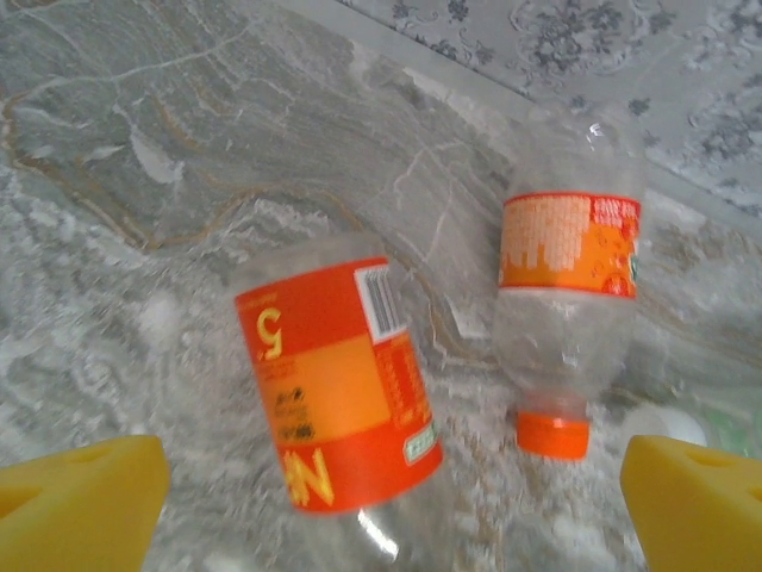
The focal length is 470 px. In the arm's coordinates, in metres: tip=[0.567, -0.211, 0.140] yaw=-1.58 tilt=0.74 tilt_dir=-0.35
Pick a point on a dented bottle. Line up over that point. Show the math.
Dented bottle: pixel (569, 322)
Going straight down, the gripper lands at: (341, 441)
Gap right in the picture ≈ 0.093 m
Gap up in the picture ≈ 0.043 m
Picture right, in the arm's axes = (cos(yaw), sin(yaw)) = (cos(-1.58), sin(-1.58)) = (-0.009, -1.000)
Picture up, in the arm's axes = (-sin(yaw), cos(yaw)) = (1.000, -0.009)
Move = gap right * picture right + gap up * picture up = 0.093 * (-0.009, -1.000) + 0.043 * (1.000, -0.009) = (0.042, -0.093) m
New position = tip + move = (0.567, -0.211) + (0.042, -0.093) = (0.609, -0.304) m
Length of the move = sqrt(0.042^2 + (-0.093)^2) = 0.102 m
Lined up already (within 0.02 m)? 0.102 >= 0.02, so no
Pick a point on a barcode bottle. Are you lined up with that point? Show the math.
Barcode bottle: pixel (339, 387)
Going straight down, the gripper lands at: (341, 441)
Gap right in the picture ≈ -0.001 m
Gap up in the picture ≈ 0.016 m
Picture right, in the arm's axes = (cos(yaw), sin(yaw)) = (cos(-1.58), sin(-1.58)) = (-0.009, -1.000)
Picture up, in the arm's axes = (-sin(yaw), cos(yaw)) = (1.000, -0.009)
Move = gap right * picture right + gap up * picture up = -0.001 * (-0.009, -1.000) + 0.016 * (1.000, -0.009) = (0.016, 0.001) m
New position = tip + move = (0.567, -0.211) + (0.016, 0.001) = (0.583, -0.210) m
Length of the move = sqrt(0.016^2 + 0.001^2) = 0.016 m
Lined up (within 0.02 m)? 0.016 < 0.02, so yes
